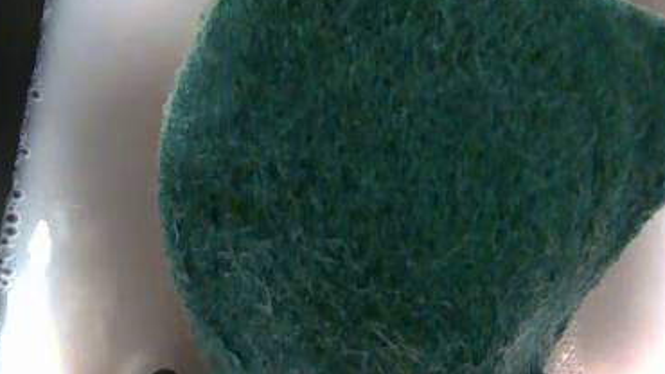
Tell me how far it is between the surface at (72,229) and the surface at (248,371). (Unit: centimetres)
About 3.9 cm.
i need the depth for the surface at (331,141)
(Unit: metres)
Approximately 0.064 m.
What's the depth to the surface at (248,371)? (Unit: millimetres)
That's 72 mm.
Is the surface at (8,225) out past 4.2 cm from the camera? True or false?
true
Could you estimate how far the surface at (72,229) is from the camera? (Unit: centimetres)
About 9.1 cm from the camera.
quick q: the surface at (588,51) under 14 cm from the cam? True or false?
true
